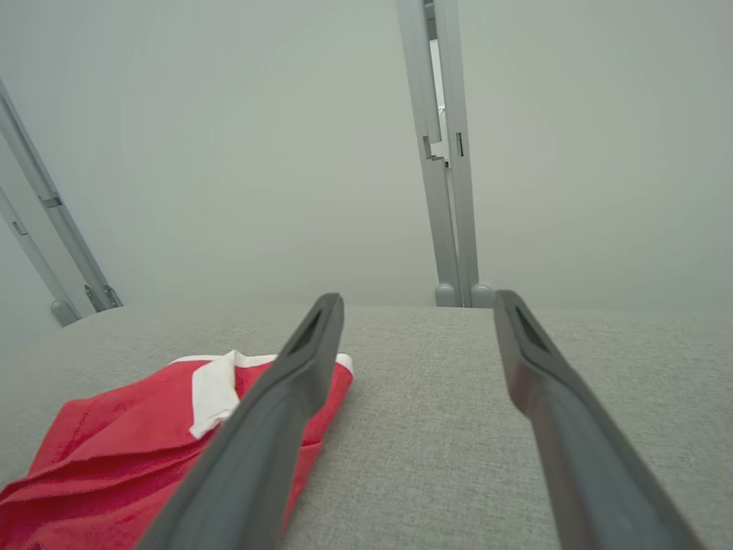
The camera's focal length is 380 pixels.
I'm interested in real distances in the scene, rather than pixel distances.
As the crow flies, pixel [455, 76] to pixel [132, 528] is 22.7 in.
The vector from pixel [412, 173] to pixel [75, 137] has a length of 31.6 in.
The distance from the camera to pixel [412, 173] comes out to 24.2 in.
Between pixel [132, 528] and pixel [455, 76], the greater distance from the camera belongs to pixel [455, 76].
